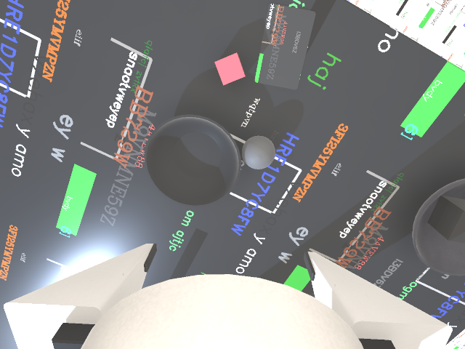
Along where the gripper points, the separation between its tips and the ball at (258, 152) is 0.215 m.
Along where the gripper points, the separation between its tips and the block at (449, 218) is 0.213 m.
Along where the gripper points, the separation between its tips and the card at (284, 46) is 0.256 m.
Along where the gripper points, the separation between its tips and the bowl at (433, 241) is 0.239 m.
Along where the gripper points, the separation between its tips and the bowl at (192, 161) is 0.255 m.
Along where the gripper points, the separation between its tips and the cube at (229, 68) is 0.232 m.
